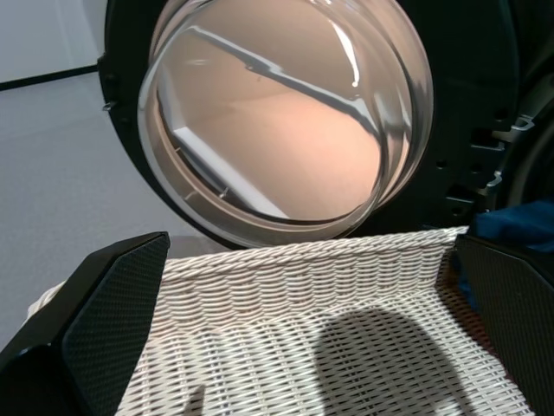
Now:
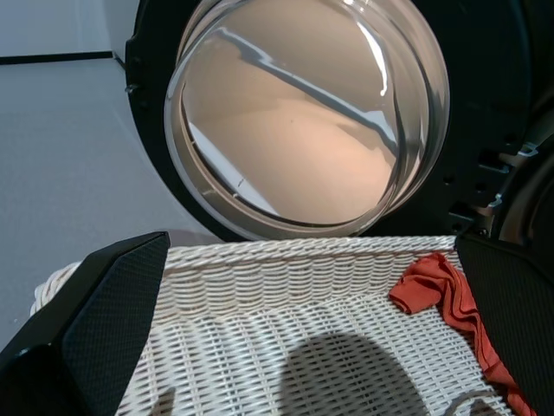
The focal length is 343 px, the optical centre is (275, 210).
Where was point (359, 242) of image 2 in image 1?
[358, 242]
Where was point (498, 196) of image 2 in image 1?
[497, 173]
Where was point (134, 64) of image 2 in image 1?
[108, 81]
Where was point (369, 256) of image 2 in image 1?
[372, 256]
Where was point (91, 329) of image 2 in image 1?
on the gripper
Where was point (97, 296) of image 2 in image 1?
on the gripper
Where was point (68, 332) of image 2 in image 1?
on the gripper
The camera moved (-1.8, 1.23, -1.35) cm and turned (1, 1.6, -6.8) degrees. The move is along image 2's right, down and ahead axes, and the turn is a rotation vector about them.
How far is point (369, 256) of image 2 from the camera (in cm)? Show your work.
Same point in image 1: (372, 256)
Lens distortion: small
Without the rotation = (372, 256) rotated by (-1, -1.6, 6.8) degrees = (356, 272)
Shift in y = 272 - 256 = 16 px
Pixels from centre = 272 - 210 = 62 px
Depth = (focal length · move down - pixels from centre · move ahead) / shift = (343 · 1.23 - 62 · (-1.35)) / 16 = (421.89 - (-83.7)) / 16 = 505.59 / 16 = 31.6 cm
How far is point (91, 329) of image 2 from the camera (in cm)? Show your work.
Same point in image 1: it moves with the camera, so can't triangulate
Depth ≈ 6.9 cm
